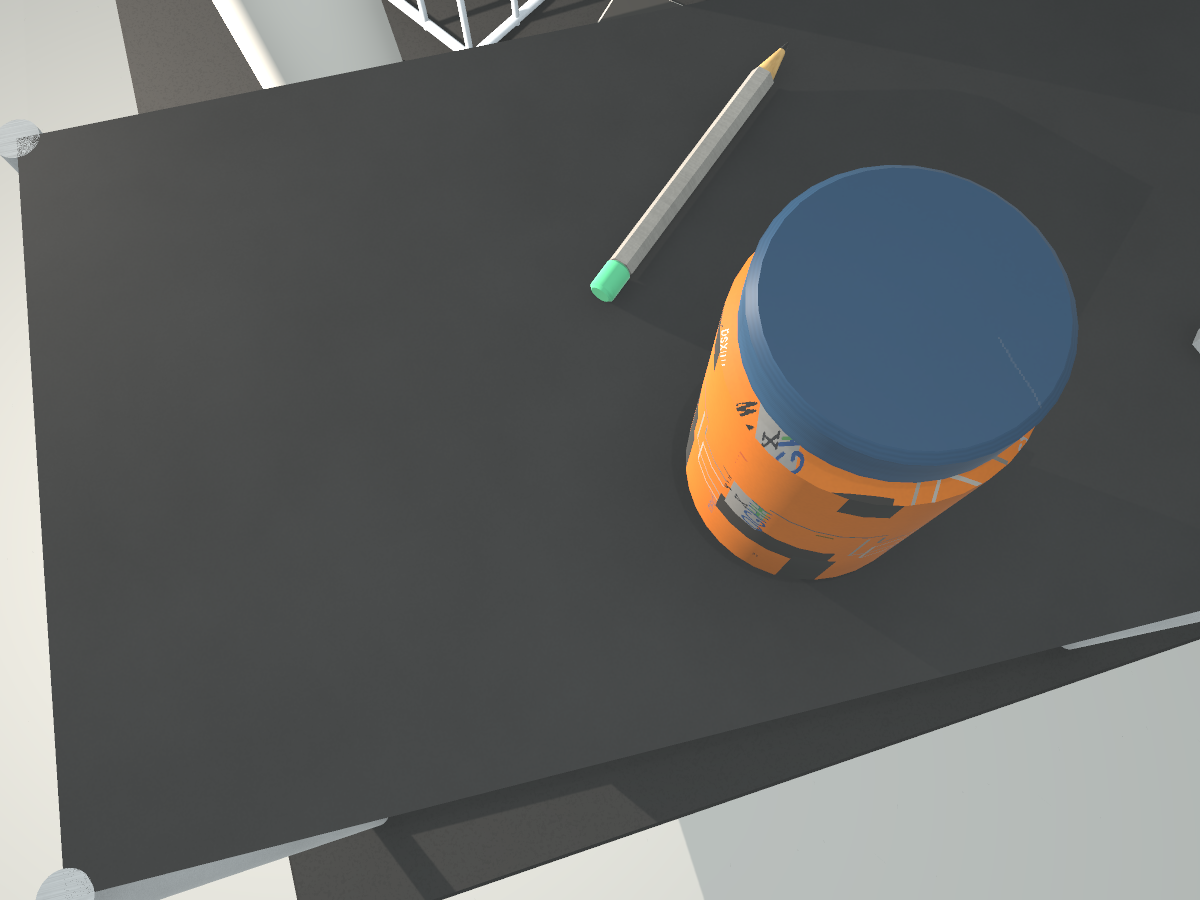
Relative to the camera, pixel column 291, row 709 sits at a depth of 255 millimetres.
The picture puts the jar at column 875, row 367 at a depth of 168 millimetres.
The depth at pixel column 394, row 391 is 282 millimetres.
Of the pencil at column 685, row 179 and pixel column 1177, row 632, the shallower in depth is the pencil at column 685, row 179.
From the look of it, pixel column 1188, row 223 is 299 millimetres from the camera.
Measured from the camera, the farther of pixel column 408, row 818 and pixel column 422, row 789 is pixel column 408, row 818.
